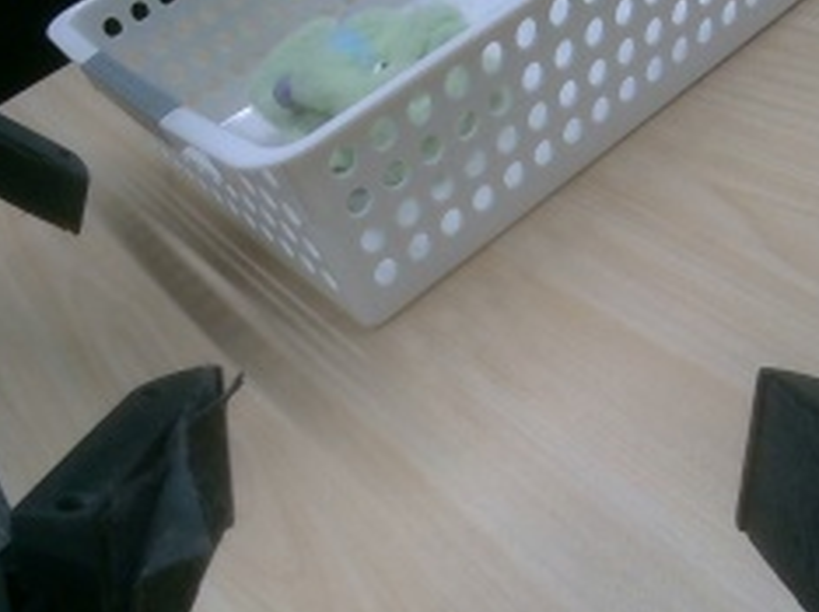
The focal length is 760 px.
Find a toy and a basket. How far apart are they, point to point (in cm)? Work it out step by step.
Toy: pixel (341, 54), depth ≈ 31.2 cm
Basket: pixel (372, 197), depth ≈ 23.6 cm
Gap across the image ≈ 7.8 cm
Depth gap = 31.2 − 23.6 = 7.6 cm
Distance = √(gap across the image² + depth gap²) = √(7.8² + 7.6²) = 10.9 cm
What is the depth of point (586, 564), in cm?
19.6
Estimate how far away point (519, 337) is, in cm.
25.3
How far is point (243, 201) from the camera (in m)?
0.287
